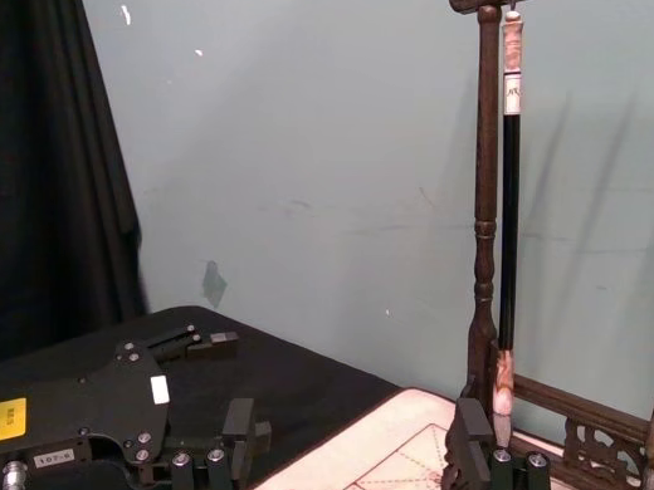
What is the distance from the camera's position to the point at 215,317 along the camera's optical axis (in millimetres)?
728

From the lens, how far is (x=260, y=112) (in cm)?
57.7

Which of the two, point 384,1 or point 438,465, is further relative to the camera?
point 384,1

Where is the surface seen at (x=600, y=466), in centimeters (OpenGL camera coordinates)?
(15.8, -12.8, -27.9)

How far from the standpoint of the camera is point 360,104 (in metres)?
0.480

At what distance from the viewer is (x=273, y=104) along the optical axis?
55.9 cm

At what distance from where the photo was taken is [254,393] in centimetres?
51.4

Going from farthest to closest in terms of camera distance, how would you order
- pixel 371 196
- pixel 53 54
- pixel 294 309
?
pixel 53 54 > pixel 294 309 > pixel 371 196

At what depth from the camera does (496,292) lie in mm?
391

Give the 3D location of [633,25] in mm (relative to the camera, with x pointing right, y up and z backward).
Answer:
(192, 138, -309)

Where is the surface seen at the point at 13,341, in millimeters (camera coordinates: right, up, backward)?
(-506, -156, -793)

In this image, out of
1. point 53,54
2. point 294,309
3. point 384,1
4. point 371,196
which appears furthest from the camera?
point 53,54

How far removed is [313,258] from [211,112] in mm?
238

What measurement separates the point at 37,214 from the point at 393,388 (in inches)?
25.38

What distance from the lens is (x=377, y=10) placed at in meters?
0.442

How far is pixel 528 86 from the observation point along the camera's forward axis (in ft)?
1.186

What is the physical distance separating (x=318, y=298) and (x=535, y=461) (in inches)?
17.95

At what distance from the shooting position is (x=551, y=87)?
0.351 m

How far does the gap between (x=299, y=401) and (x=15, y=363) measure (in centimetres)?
39.0

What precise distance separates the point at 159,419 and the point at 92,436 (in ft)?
0.107

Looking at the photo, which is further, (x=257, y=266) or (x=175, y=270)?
(x=175, y=270)

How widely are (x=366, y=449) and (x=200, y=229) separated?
430mm

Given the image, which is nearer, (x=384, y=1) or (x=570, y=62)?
(x=570, y=62)
